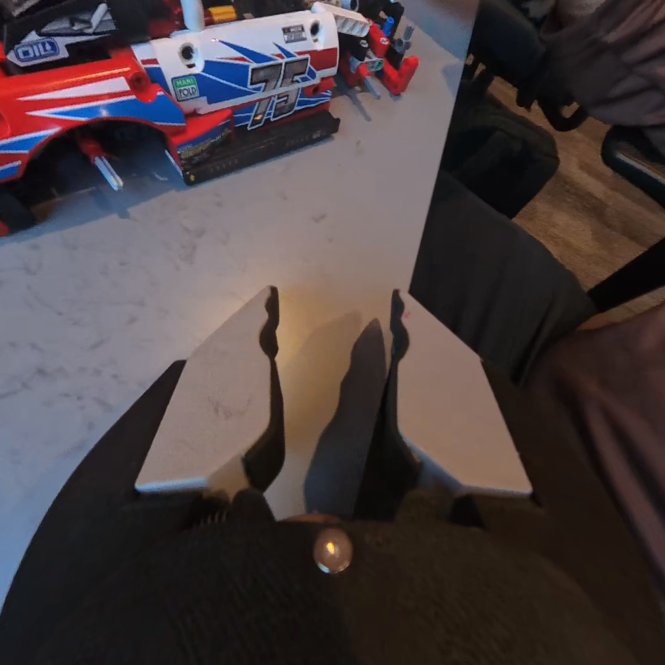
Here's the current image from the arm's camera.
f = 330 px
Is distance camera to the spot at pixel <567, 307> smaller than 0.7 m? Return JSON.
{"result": true}
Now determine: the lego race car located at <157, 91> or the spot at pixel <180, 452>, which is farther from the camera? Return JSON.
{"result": "lego race car located at <157, 91>"}
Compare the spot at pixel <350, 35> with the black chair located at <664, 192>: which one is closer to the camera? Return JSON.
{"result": "spot at pixel <350, 35>"}
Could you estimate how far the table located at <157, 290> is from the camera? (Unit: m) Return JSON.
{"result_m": 0.145}
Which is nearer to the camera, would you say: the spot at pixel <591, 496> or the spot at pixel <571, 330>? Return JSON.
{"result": "spot at pixel <591, 496>"}
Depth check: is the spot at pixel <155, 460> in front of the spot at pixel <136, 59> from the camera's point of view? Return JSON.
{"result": true}
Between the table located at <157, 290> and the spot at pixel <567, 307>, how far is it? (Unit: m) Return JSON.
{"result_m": 0.363}
